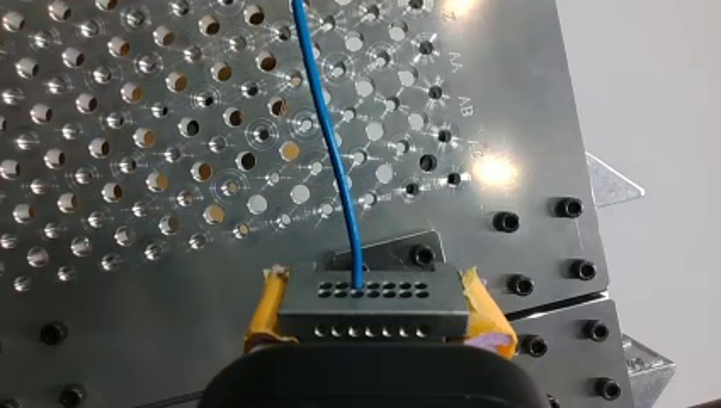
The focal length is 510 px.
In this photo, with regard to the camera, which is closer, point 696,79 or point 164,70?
point 164,70

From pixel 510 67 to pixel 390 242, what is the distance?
0.315ft

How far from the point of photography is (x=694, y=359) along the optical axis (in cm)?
28.8

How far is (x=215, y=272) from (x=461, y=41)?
0.152m

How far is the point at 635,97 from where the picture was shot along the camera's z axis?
0.839 ft

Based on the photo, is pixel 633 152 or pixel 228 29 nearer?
pixel 228 29

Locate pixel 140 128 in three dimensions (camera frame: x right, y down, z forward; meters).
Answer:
(-0.098, -0.040, 0.226)

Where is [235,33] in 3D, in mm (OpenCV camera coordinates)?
(-56, -81, 224)

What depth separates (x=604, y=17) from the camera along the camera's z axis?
24.8cm

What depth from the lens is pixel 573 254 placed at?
240 millimetres

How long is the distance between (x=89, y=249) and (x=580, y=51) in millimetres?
248

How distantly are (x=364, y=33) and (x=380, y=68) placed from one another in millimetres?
17

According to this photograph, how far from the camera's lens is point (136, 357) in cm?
23.5

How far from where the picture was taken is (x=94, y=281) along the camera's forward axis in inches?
9.08

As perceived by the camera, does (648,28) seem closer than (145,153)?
No

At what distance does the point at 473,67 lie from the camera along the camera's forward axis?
23.1cm

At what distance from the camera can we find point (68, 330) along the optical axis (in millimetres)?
232

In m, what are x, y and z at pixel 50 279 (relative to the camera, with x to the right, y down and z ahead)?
(-0.140, 0.027, 0.230)

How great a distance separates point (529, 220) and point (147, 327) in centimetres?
18.2

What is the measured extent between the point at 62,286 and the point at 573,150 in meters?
0.240

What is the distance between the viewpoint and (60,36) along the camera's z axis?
22.1 cm
